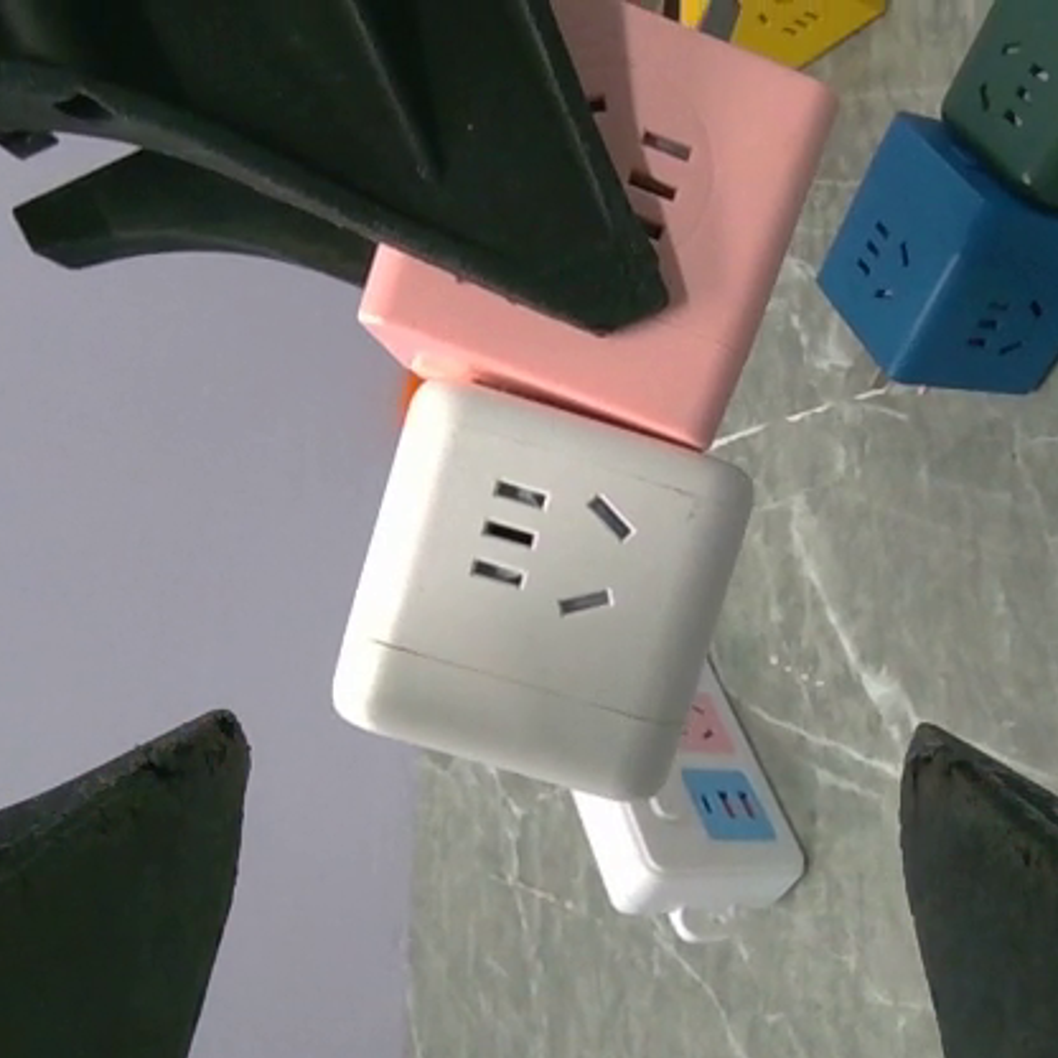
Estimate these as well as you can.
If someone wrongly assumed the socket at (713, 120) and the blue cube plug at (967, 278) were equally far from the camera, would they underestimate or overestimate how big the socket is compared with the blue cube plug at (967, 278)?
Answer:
Overestimate
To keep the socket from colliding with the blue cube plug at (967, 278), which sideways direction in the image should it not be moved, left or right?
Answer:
Right
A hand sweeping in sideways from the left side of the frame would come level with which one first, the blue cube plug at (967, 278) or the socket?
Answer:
The socket
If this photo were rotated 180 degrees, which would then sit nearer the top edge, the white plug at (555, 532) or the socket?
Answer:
The white plug
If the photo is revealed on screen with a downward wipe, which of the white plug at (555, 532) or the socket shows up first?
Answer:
The socket
